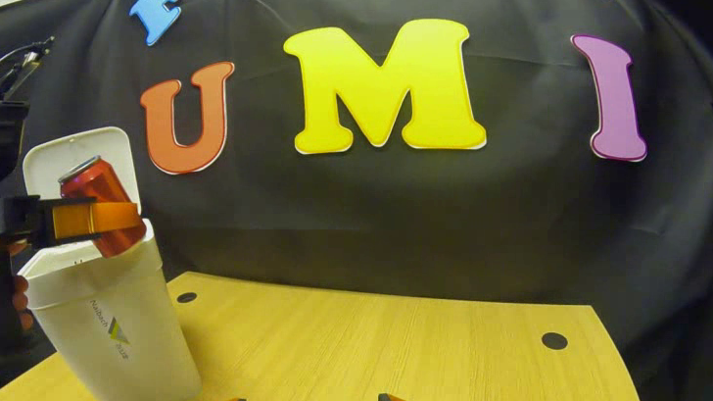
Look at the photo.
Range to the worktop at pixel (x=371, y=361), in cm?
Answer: 44.6cm.
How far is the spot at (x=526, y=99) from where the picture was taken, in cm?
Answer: 49.7cm.
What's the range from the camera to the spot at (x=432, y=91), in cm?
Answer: 53.0cm.
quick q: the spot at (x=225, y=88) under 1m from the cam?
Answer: Yep.
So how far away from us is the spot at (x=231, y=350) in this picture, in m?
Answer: 0.463m.
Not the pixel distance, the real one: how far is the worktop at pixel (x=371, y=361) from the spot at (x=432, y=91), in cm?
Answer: 53.7cm.
